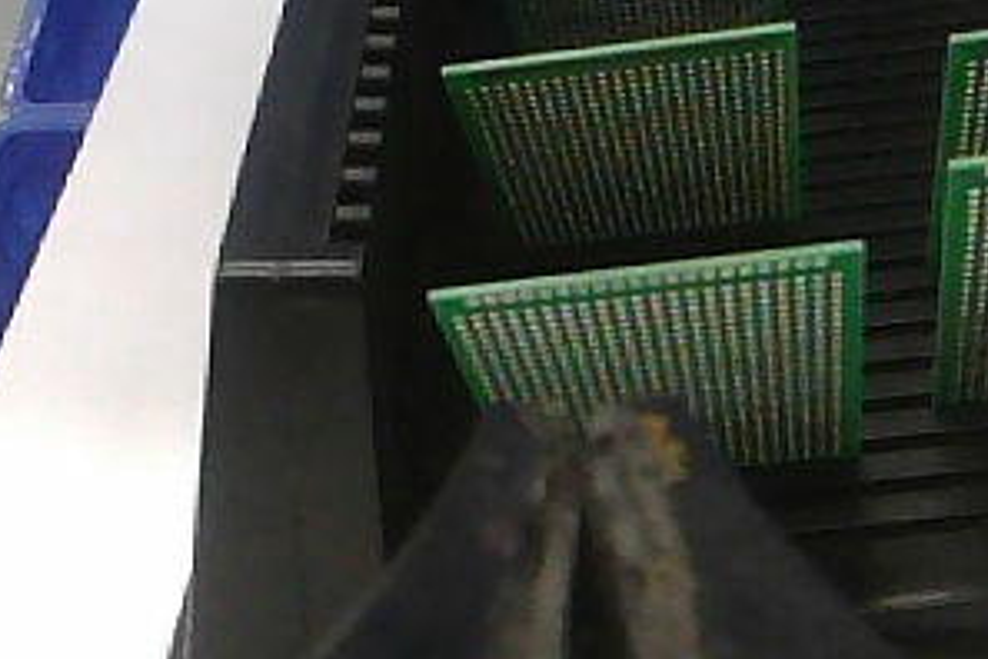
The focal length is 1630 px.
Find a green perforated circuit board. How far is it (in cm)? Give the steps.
Pixel: (746, 334)
Edges: (474, 389), (864, 346)
Apparent size = √((864 - 474)² + (389 - 346)²) = 392 px
True size ≈ 6.1 cm
Depth = focal length · true size / apparent size = 1630 · 6.1 / 392 = 25.4 cm
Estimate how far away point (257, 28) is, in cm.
46.4
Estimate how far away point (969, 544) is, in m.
0.265
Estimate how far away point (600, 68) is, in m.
0.276
